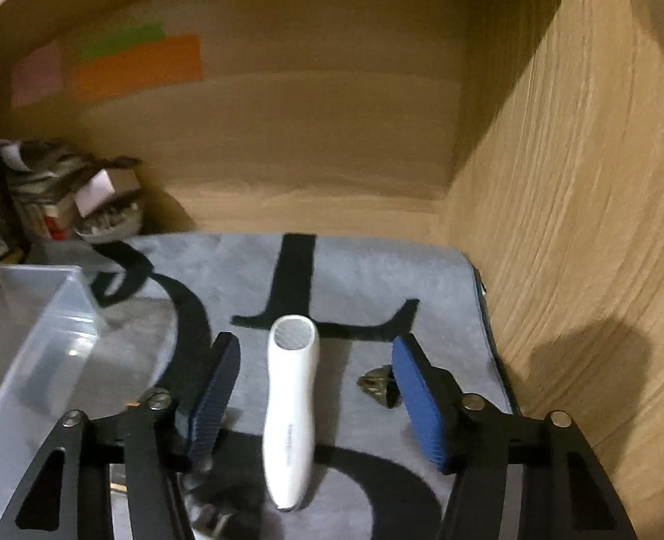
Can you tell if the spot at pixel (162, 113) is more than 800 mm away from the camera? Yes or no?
no

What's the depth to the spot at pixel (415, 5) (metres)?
0.257 m

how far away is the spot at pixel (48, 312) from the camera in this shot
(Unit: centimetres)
24.6 cm

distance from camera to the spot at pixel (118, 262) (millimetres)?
334 mm

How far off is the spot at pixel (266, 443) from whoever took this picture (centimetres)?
18.1 cm

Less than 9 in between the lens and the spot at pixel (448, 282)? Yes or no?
no

